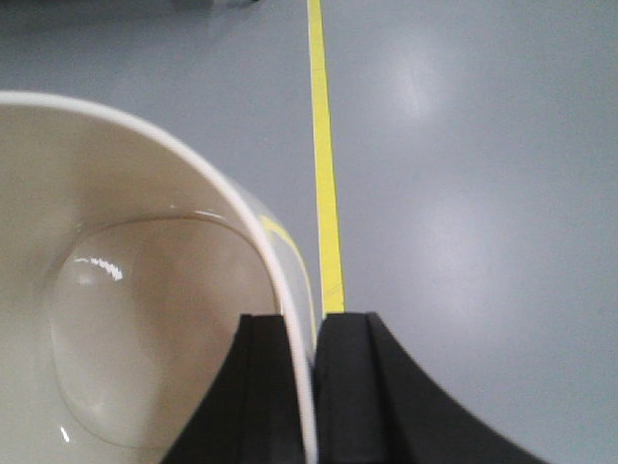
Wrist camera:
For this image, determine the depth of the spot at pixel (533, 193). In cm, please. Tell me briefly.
132.7 centimeters or so.
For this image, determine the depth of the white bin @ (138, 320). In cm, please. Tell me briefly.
21.1 centimeters or so.
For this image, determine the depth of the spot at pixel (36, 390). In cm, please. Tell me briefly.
19.8 centimeters or so.
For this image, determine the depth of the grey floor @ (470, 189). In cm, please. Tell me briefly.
136.3 centimeters or so.
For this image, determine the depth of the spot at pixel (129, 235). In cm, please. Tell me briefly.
20.6 centimeters or so.
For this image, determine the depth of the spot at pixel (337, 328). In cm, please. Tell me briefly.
11.3 centimeters or so.
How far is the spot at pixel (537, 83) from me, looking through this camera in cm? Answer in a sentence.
I'd say 157.3 centimeters.
